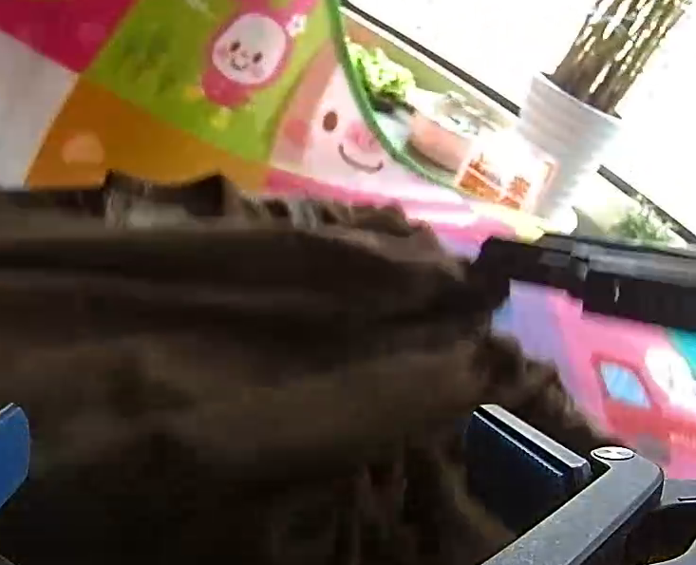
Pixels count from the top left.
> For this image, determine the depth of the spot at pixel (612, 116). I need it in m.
Close to 1.79 m.
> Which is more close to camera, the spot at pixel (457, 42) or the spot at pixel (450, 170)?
The spot at pixel (450, 170), by the look of it.
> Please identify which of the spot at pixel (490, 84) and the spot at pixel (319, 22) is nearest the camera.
That's the spot at pixel (319, 22).
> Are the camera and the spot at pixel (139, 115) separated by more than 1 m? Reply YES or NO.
NO
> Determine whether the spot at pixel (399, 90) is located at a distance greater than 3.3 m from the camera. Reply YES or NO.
NO
